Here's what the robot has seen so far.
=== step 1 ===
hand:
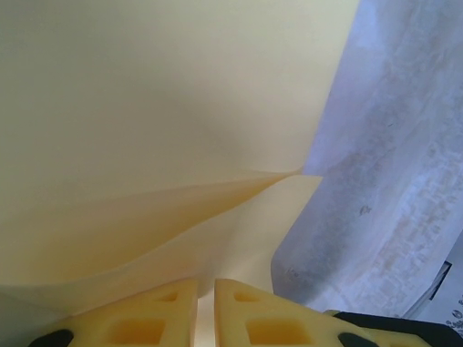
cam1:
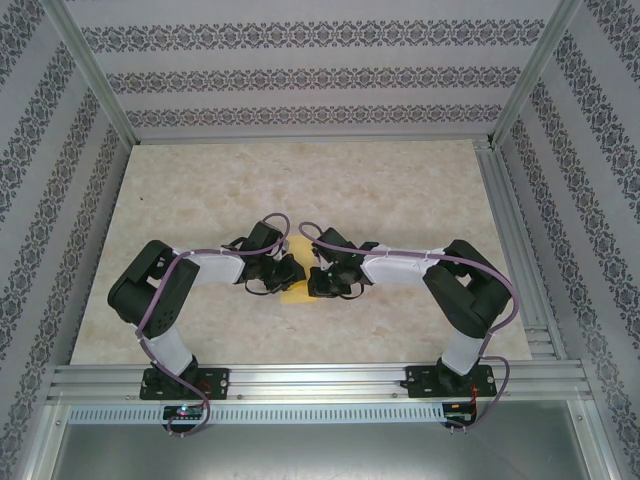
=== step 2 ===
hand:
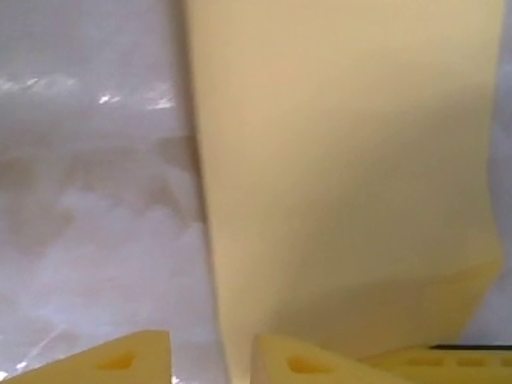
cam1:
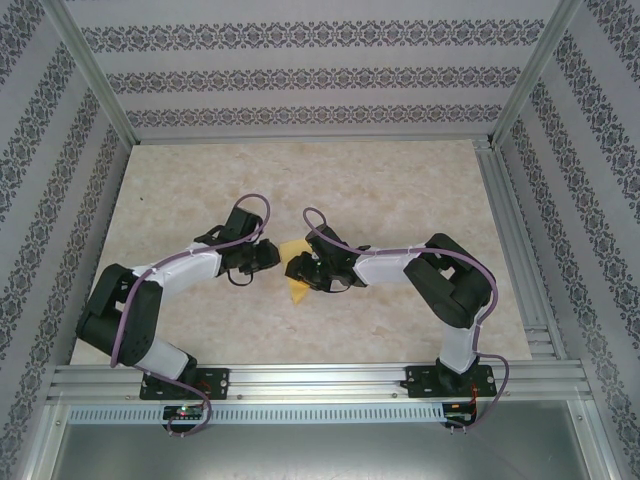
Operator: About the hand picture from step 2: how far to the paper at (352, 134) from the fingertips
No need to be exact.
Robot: Approximately 3 inches
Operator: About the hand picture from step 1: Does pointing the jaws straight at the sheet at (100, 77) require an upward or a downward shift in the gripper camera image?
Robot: Up
